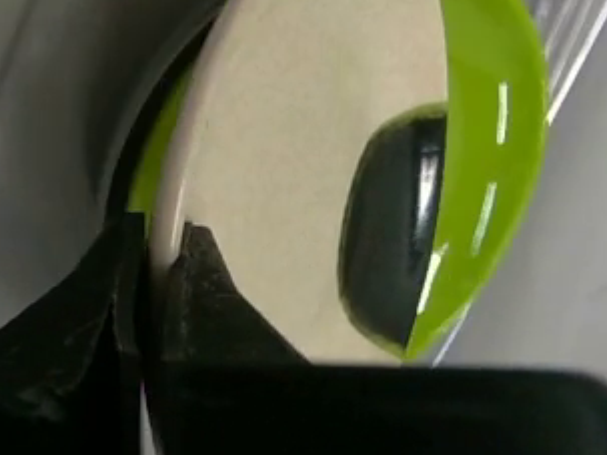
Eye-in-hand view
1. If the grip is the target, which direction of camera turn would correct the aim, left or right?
Left.
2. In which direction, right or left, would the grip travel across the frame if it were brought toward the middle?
Right.
